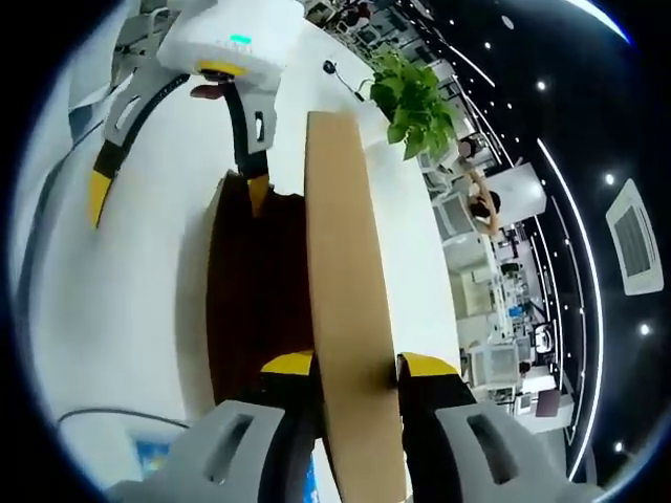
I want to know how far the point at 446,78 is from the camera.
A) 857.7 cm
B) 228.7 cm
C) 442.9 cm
C) 442.9 cm
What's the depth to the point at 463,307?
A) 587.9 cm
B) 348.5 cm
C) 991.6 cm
B) 348.5 cm
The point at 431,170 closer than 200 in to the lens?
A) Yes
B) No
A) Yes
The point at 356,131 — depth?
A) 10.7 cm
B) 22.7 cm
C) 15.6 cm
C) 15.6 cm
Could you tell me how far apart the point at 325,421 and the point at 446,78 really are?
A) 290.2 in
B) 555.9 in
A) 290.2 in
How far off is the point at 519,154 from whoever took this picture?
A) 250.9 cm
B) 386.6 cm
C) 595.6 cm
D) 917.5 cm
B) 386.6 cm
